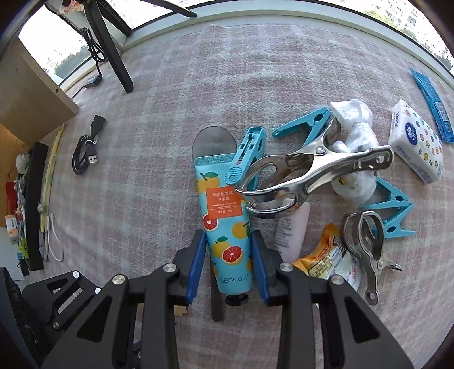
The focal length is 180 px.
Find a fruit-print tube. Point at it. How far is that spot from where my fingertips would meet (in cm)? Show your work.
Where the fingertips would meet: at (229, 237), depth ≈ 12.9 cm
Fruit-print tube: at (224, 213), depth ≈ 11.4 cm
Ahead = object depth - fingertip depth = 11.4 - 12.9 = -1.5 cm
Right of the fingertips ≈ -0.3 cm
Down from the fingertips ≈ -2.1 cm
Total distance = √(ahead² + right² + down²) = √((-1.5)² + (-0.3)² + (-2.1)²) = 2.6 cm
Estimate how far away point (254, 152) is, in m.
0.12
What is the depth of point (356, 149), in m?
0.09
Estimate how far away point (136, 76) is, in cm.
19.0
